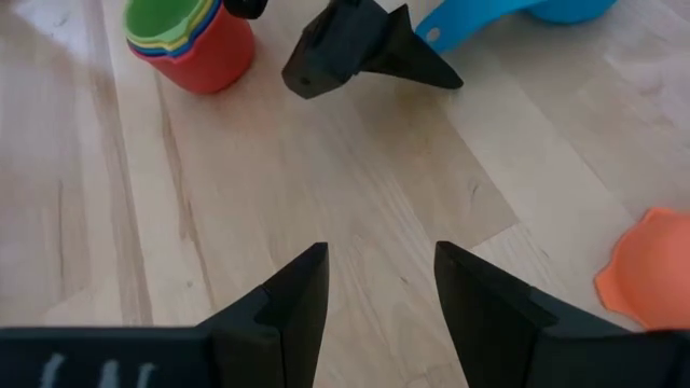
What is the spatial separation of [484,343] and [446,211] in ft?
0.43

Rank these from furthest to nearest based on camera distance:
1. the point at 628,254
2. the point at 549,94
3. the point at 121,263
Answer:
1. the point at 121,263
2. the point at 549,94
3. the point at 628,254

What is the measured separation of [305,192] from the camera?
23.0 cm

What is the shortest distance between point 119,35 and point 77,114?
94mm

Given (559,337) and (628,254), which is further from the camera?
(628,254)

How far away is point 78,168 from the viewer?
0.30m

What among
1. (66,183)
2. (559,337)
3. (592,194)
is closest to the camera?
(559,337)

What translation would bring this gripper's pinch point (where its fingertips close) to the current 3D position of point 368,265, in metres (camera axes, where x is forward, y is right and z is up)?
(0.093, 0.002, -0.022)

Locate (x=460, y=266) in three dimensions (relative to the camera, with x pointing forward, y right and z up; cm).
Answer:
(8.5, 2.8, -1.7)

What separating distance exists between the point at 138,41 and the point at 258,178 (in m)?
0.12

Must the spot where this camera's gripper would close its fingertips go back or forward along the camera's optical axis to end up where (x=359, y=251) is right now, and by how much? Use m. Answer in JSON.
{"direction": "forward", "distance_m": 0.097}

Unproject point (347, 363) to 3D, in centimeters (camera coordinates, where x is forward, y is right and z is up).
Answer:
(18.7, 0.1, -9.1)

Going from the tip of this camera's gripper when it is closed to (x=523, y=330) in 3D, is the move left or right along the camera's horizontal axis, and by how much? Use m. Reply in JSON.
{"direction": "right", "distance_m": 0.020}

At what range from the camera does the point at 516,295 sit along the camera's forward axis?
0.226 feet

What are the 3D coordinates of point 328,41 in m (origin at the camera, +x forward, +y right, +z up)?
(0.167, -0.009, 0.074)

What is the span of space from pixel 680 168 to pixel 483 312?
0.578ft

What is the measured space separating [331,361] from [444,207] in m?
0.11

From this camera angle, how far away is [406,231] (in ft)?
0.66

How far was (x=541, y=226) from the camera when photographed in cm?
18.3

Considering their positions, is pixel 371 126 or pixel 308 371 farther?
pixel 371 126

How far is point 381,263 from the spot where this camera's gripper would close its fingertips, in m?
0.09

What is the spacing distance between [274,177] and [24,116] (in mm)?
304

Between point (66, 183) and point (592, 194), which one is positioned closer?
point (592, 194)

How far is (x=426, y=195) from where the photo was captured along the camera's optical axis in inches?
8.13

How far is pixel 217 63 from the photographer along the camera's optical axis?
0.25m

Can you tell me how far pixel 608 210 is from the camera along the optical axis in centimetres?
17.7

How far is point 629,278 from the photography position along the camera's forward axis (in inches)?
6.14
